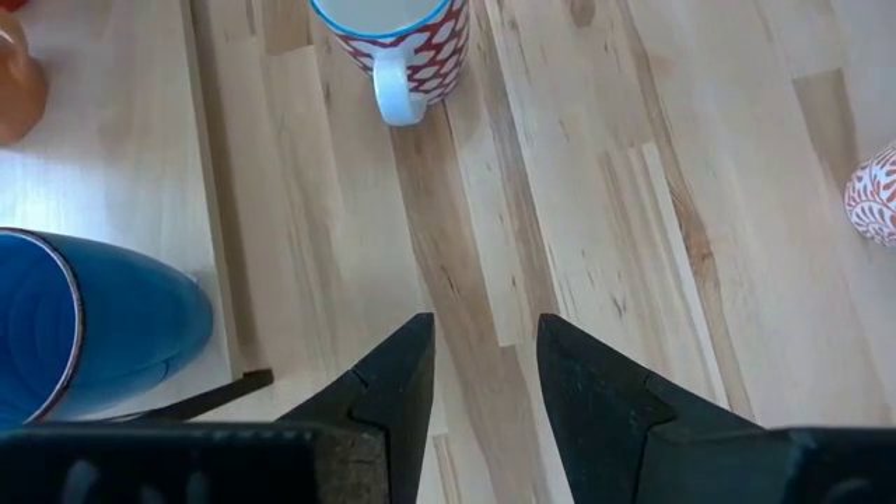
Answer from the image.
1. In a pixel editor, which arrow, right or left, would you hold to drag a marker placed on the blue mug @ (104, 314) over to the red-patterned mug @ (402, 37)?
right
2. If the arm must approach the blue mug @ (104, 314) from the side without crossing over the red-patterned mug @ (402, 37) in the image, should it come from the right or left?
left
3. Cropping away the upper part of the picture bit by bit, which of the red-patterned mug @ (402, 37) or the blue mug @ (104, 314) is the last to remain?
the blue mug
